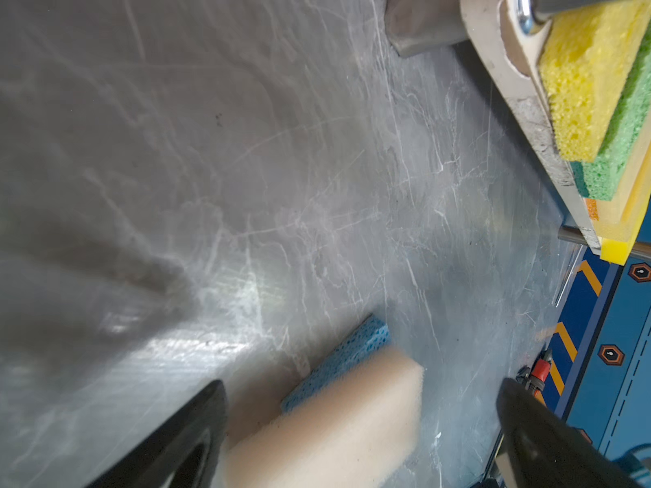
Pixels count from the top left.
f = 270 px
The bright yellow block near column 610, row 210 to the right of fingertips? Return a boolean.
True

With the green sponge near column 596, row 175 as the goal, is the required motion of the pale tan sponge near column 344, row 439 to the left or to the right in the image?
right

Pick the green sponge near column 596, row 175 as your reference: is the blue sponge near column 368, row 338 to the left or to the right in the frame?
left

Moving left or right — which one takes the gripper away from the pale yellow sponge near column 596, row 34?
left

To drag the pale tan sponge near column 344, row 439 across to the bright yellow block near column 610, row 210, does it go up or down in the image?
up

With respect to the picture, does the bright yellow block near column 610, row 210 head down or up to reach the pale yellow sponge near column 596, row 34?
up

